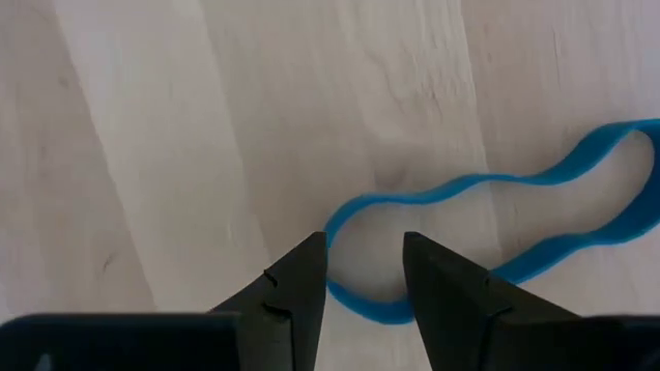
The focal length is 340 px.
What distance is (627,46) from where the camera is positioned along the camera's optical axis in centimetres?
13.3

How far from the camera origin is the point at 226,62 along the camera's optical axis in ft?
0.388

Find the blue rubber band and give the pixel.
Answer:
(495, 222)

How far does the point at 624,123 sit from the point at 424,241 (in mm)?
107

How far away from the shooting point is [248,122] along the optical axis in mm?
121

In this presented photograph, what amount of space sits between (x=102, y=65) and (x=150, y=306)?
87mm

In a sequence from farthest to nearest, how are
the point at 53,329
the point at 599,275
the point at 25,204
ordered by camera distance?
the point at 599,275, the point at 25,204, the point at 53,329

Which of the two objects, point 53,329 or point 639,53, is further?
point 639,53

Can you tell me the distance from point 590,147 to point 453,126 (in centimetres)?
5.8

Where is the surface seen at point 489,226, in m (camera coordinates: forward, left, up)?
(0.135, -0.065, -0.017)

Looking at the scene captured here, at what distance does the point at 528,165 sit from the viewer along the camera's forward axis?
0.134 m

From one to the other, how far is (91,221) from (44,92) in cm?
4.6

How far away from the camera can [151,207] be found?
0.121 metres

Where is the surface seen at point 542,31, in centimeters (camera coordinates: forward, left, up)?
(12.9, -8.2, 6.0)

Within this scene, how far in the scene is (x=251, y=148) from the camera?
12.2 cm

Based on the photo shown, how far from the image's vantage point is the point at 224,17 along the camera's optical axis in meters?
0.117

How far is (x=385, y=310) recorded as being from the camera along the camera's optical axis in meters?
0.130

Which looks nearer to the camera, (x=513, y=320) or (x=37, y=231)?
(x=513, y=320)
